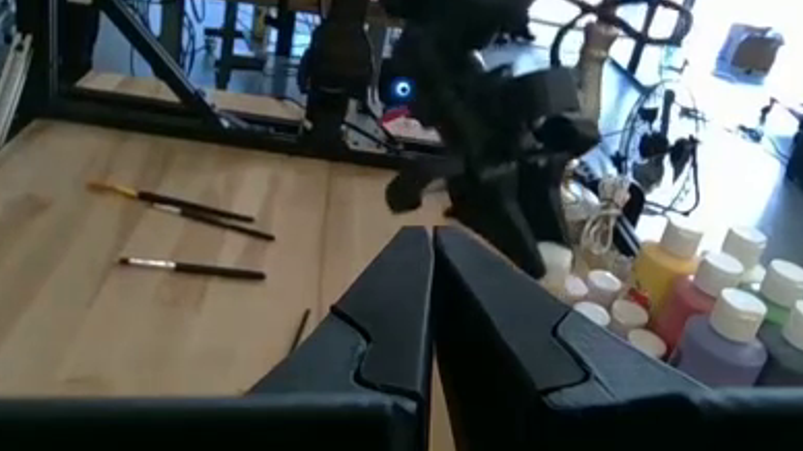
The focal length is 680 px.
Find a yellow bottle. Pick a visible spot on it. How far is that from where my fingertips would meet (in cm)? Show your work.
Where the fingertips would meet: at (444, 261), depth: about 10.9 cm
Yellow bottle: at (665, 261), depth: about 50.3 cm
Forward = object depth - fingertip depth = 50.3 - 10.9 = 39.4 cm
Right of the fingertips: about 20.4 cm
Down from the fingertips: about 6.8 cm
Total distance = sqrt(forward^2 + right^2 + down^2) = sqrt(39.4^2 + 20.4^2 + 6.8^2) = 44.9 cm
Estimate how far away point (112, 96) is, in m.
0.89
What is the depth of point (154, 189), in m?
0.73
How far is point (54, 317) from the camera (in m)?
0.53
